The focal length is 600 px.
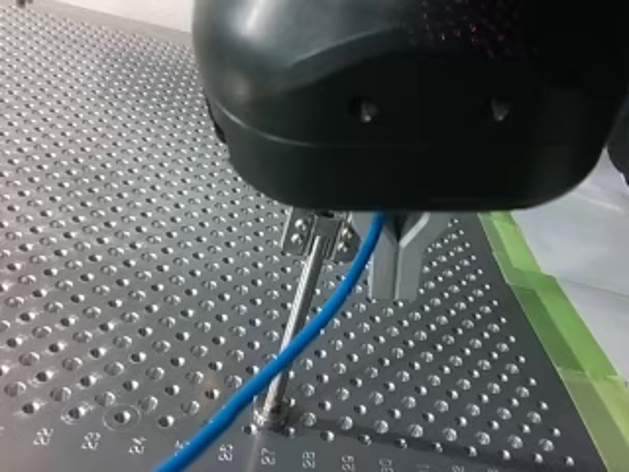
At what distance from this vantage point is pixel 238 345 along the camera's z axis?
343 mm

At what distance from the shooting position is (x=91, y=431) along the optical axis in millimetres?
277

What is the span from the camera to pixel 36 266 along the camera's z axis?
36.3cm

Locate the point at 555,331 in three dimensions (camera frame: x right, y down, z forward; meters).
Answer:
(0.178, 0.071, 0.432)

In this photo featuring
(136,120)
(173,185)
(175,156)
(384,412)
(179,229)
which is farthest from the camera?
(136,120)

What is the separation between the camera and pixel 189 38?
804 millimetres

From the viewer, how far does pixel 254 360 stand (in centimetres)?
33.6

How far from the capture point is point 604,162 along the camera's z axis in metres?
0.866

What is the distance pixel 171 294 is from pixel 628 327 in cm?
35.2

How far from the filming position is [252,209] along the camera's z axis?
18.76 inches

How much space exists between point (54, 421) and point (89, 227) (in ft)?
0.532

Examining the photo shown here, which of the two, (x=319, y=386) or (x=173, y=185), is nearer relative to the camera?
(x=319, y=386)

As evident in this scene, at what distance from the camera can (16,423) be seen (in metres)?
0.272

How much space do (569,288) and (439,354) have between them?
0.590 ft

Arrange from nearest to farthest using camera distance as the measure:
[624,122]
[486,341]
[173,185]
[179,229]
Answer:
[486,341], [179,229], [173,185], [624,122]

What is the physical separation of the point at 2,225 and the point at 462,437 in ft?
1.013

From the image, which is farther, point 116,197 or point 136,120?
point 136,120

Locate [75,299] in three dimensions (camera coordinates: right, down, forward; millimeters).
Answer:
(-136, 37, 350)

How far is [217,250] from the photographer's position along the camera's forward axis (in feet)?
1.378

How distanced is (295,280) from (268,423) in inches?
5.19

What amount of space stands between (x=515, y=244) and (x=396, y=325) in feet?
0.649

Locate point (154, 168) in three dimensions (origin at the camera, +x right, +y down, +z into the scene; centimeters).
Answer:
(-12.9, -5.5, 49.5)

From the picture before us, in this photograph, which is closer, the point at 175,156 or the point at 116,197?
the point at 116,197
